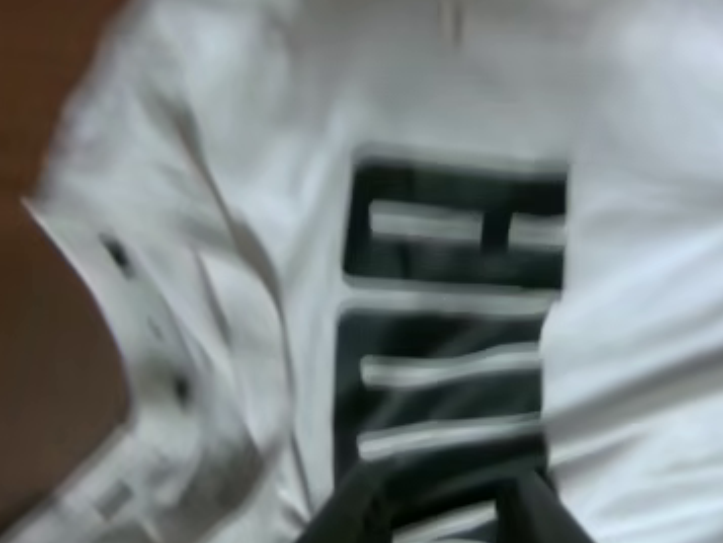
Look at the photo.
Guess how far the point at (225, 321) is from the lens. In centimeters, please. 24.8 cm
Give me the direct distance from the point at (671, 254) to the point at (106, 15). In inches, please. 9.1 in
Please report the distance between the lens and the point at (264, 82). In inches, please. 9.6 in
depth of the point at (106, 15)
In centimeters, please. 24.3 cm
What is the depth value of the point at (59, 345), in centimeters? 25.2 cm
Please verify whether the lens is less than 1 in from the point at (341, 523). no
